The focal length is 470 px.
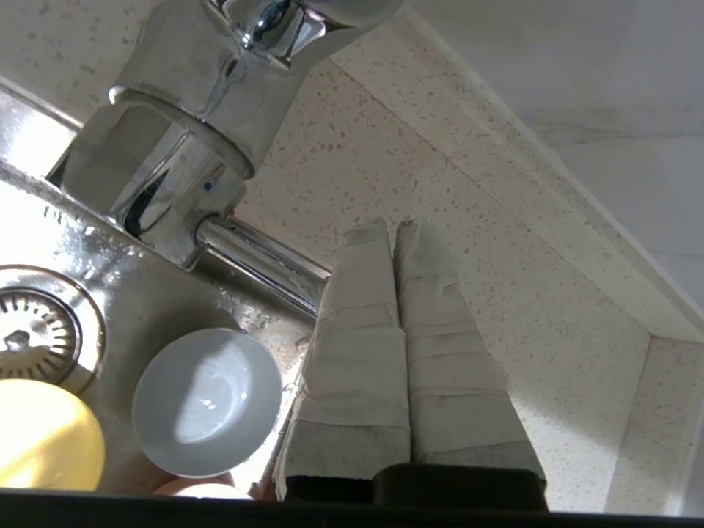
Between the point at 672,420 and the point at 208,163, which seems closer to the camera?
the point at 208,163

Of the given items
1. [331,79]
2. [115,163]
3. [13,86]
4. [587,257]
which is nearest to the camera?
[115,163]

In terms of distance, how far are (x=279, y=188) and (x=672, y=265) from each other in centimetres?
24.9

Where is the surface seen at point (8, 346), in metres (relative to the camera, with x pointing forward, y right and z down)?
(0.326, -0.240, 0.057)

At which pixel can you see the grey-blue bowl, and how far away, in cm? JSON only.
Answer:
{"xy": [207, 400], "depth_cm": 38.8}

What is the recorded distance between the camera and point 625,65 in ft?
0.58

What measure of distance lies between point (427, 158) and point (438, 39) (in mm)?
67

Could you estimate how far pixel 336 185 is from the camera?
224 millimetres

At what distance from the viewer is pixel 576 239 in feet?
0.97

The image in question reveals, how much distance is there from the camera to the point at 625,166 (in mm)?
231

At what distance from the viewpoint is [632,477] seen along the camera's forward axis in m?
0.38

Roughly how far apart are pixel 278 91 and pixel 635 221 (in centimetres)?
22.7

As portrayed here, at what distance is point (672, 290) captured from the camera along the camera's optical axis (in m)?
0.32

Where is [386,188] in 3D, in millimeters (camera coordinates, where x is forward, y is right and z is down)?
(240, 16, -38)

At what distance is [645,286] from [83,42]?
13.53 inches

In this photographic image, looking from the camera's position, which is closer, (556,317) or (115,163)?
(115,163)

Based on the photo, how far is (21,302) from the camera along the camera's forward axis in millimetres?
331

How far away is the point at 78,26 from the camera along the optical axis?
15.7 cm

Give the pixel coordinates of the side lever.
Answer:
[260, 257]
